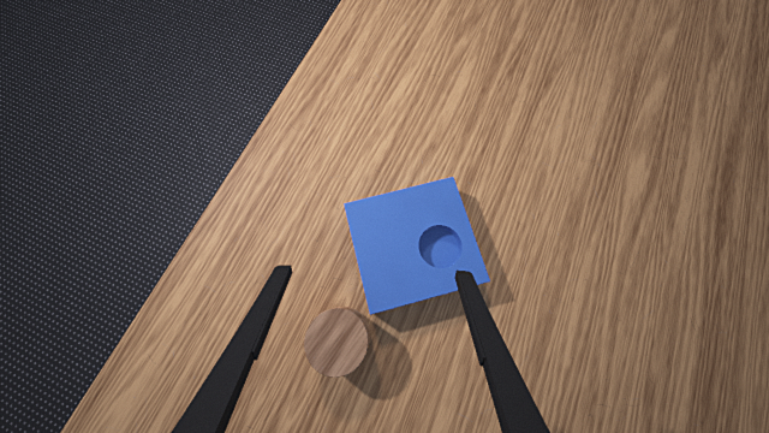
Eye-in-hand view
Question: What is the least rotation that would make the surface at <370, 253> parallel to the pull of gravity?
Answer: 90°

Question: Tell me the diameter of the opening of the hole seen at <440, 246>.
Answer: 3.9 cm

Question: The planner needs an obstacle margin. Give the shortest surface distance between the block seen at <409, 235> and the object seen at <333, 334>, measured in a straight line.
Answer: 0.7 cm

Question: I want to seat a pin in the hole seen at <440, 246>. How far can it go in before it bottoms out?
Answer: 1.2 cm

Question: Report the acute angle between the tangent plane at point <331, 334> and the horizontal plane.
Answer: 0°

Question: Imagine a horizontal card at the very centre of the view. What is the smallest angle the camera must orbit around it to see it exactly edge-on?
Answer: 75°

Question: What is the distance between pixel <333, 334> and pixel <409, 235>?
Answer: 10.3 cm

